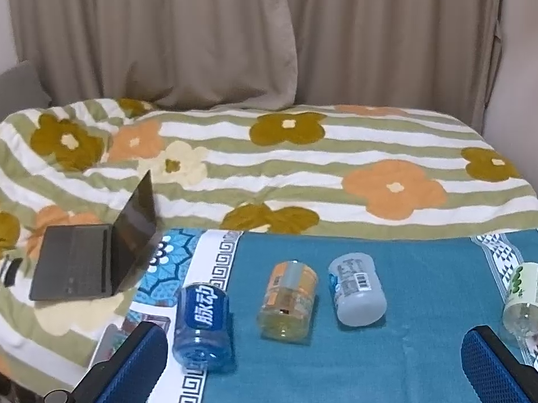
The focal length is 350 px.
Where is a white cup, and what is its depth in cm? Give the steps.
Location: (356, 288)
Opposite edges: (352, 252), (364, 327)
Apparent size = √((364 - 352)² + (327 - 252)²) = 76 px
Physical size ≈ 9.2 cm
Depth = focal length · physical size / apparent size = 350 · 9.2 / 76 = 42.4 cm
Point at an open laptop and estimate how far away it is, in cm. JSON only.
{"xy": [98, 253], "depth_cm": 75.5}
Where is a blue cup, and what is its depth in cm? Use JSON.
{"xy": [201, 326], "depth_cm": 34.0}
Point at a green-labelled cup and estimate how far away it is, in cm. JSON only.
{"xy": [526, 298], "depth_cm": 37.0}
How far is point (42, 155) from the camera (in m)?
0.881
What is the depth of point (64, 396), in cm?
6.3
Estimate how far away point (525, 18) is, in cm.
100.2
